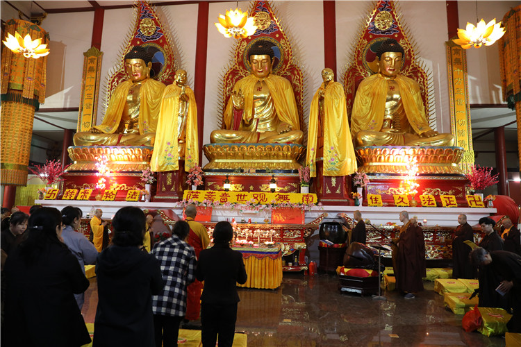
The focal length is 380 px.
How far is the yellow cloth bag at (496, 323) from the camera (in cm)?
349.7
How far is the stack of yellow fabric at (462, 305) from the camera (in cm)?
428.9
